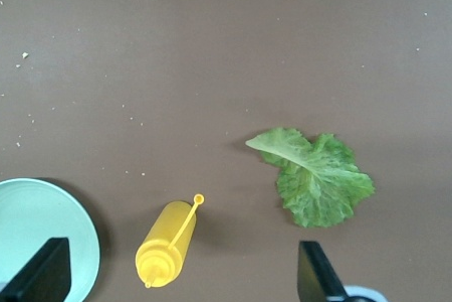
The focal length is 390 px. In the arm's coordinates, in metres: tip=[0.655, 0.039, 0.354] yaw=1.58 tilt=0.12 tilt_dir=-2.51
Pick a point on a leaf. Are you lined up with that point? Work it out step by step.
Leaf: pixel (321, 183)
Where the gripper would land: (221, 146)
Error right in the picture ≈ 0.128 m
Error up in the picture ≈ -0.046 m
Picture right, in the arm's axes = (cos(yaw), sin(yaw)) = (cos(1.58), sin(1.58)) = (-0.009, 1.000)
Picture up, in the arm's axes = (-sin(yaw), cos(yaw)) = (-1.000, -0.009)
Move = error right · picture right + error up · picture up = 0.128 · (-0.009, 1.000) + (-0.046) · (-1.000, -0.009) = (0.045, 0.128) m
New position = tip + move = (0.655, 0.039) + (0.045, 0.128) = (0.700, 0.167) m
Distance to move = √(0.045² + 0.128²) = 0.136 m
Lined up (within 0.02 m)? 0.136 ≥ 0.02, so no
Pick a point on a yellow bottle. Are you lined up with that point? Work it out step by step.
Yellow bottle: pixel (161, 256)
Where the gripper would land: (221, 146)
Error right in the picture ≈ -0.055 m
Error up in the picture ≈ -0.088 m
Picture right, in the arm's axes = (cos(yaw), sin(yaw)) = (cos(1.58), sin(1.58)) = (-0.009, 1.000)
Picture up, in the arm's axes = (-sin(yaw), cos(yaw)) = (-1.000, -0.009)
Move = error right · picture right + error up · picture up = -0.055 · (-0.009, 1.000) + (-0.088) · (-1.000, -0.009) = (0.088, -0.054) m
New position = tip + move = (0.655, 0.039) + (0.088, -0.054) = (0.743, -0.015) m
Distance to move = √(0.088² + (-0.054)²) = 0.103 m
Lined up (within 0.02 m)? 0.103 ≥ 0.02, so no
